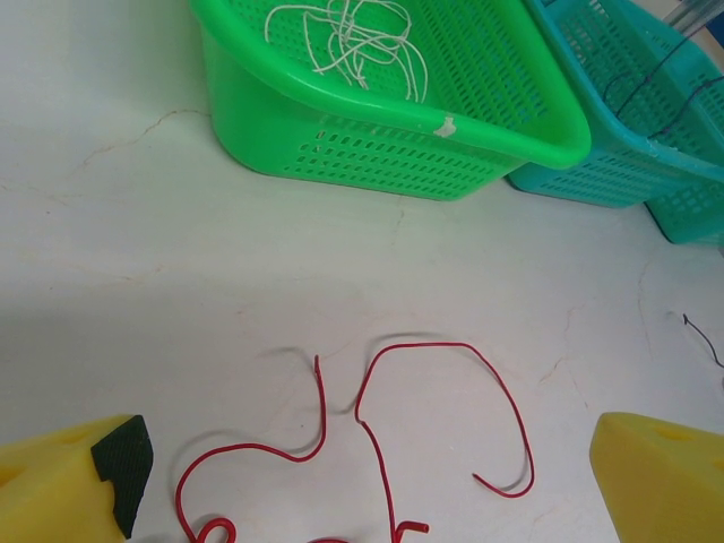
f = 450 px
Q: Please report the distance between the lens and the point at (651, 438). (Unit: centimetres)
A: roughly 7.7 cm
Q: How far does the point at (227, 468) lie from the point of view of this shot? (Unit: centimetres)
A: roughly 18.3 cm
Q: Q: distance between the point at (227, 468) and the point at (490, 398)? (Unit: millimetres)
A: roughly 161 mm
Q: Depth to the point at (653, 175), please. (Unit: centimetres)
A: roughly 39.6 cm
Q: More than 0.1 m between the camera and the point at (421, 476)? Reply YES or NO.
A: YES
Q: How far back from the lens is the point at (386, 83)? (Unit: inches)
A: roughly 14.6 in
